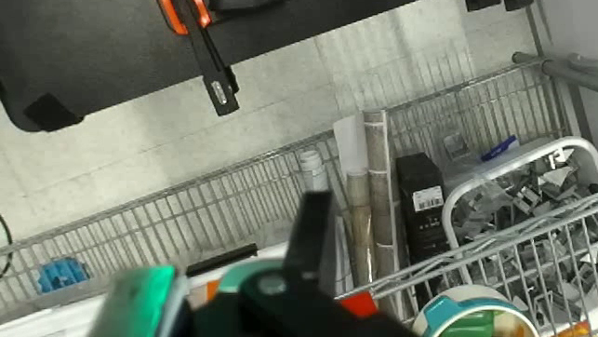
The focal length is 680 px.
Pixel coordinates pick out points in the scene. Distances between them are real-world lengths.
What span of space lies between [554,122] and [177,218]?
0.77 m

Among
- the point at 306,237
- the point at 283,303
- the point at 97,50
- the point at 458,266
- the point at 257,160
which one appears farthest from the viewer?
the point at 257,160

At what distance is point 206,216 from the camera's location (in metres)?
1.36

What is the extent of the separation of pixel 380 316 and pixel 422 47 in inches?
50.74

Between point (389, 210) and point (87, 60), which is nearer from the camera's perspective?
point (87, 60)

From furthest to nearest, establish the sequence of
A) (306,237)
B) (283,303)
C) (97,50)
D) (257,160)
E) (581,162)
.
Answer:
(257,160)
(581,162)
(97,50)
(306,237)
(283,303)

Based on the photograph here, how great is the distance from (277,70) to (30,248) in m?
0.56

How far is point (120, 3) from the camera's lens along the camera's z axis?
55.6 cm

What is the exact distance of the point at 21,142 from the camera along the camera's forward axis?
1.32 meters

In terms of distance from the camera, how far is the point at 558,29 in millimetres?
1207

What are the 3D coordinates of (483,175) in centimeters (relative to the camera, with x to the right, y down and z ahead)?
(32.6, 1.3, 117.8)

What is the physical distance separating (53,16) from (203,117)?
78.2 centimetres

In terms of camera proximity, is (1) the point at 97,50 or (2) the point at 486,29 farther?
(2) the point at 486,29

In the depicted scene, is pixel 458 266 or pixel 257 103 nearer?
pixel 458 266

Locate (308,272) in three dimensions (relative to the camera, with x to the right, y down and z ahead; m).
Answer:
(0.002, 0.019, 0.125)

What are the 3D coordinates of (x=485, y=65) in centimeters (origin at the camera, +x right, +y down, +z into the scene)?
(38.2, -21.2, 136.0)

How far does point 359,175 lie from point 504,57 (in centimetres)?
41.1

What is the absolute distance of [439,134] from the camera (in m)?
1.31

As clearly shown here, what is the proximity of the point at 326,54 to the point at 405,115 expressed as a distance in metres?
0.19

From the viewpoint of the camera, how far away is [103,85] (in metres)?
0.57

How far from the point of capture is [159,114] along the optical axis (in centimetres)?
132.8

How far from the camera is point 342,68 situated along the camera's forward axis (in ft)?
4.38

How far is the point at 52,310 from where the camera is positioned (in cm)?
112.1
